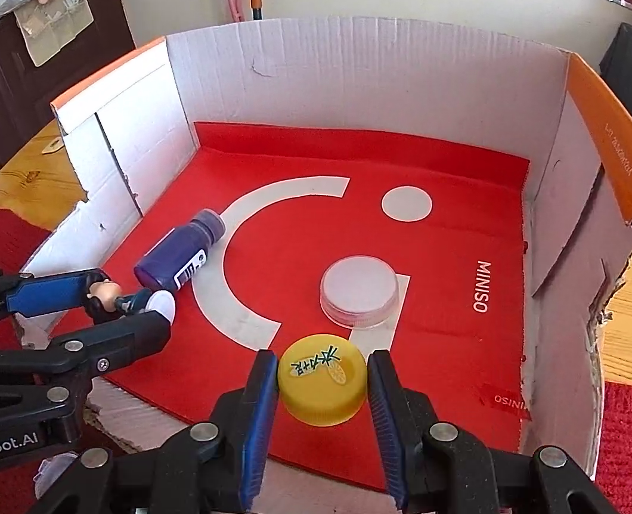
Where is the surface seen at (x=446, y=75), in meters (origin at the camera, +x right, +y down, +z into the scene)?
(0.077, -0.109, 0.191)

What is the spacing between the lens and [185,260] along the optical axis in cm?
19.1

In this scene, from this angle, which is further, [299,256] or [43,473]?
[299,256]

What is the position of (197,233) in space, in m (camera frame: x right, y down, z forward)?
(-0.067, -0.013, 0.199)

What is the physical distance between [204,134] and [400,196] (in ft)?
0.549

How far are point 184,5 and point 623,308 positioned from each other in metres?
1.566

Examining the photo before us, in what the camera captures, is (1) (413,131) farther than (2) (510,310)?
Yes

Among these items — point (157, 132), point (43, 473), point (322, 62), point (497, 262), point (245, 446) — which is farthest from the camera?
point (157, 132)

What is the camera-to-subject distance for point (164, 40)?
8.80 inches

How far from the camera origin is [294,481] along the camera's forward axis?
0.121 m

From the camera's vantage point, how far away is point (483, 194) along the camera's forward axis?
8.77 inches

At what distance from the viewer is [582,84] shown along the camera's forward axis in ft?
0.423

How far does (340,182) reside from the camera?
24.9 centimetres

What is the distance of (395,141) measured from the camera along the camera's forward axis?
0.774ft

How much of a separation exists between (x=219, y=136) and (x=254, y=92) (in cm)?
5.2

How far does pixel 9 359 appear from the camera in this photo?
0.083 meters

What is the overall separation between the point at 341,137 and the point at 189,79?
4.99 inches

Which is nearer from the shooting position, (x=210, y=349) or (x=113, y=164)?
(x=210, y=349)

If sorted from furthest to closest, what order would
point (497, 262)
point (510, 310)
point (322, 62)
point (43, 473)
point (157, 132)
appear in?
point (157, 132) → point (322, 62) → point (497, 262) → point (510, 310) → point (43, 473)

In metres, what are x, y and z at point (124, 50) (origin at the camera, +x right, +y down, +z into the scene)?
(-0.856, -0.933, 1.301)

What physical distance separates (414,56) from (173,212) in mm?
191

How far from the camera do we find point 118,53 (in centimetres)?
127.4

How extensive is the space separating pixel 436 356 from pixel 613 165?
0.112 metres
